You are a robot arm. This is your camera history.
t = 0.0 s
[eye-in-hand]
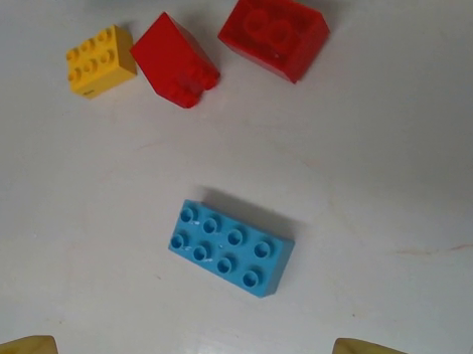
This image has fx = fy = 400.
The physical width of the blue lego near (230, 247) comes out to 3.1cm.
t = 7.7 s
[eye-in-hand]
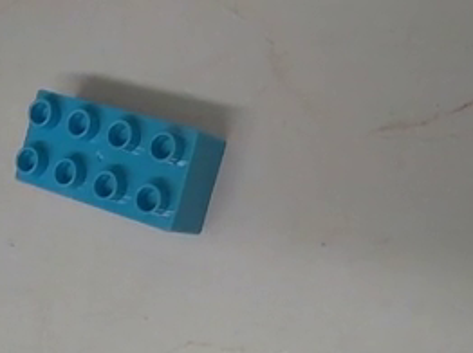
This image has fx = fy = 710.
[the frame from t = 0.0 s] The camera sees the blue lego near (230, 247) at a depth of 21.1cm.
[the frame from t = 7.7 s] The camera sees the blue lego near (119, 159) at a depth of 22.0cm.
